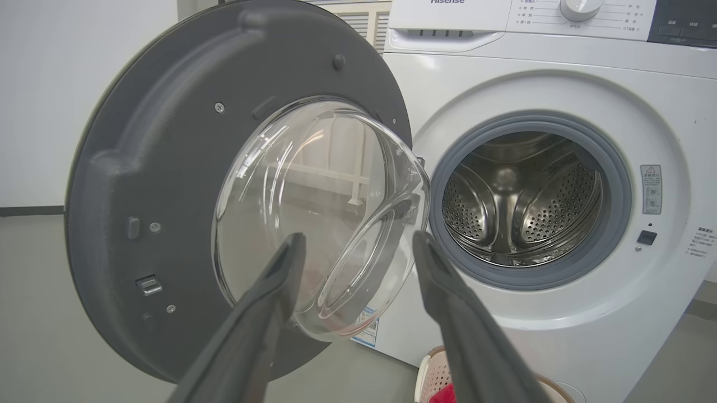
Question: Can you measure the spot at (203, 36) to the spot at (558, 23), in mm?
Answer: 475 millimetres

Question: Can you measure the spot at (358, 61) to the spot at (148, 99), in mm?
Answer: 156 millimetres

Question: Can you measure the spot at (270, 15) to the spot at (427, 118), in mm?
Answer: 379 millimetres

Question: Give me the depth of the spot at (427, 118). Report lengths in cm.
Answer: 50 centimetres

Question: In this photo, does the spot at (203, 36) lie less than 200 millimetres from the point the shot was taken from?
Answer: Yes

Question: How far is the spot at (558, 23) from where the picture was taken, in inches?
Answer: 15 inches

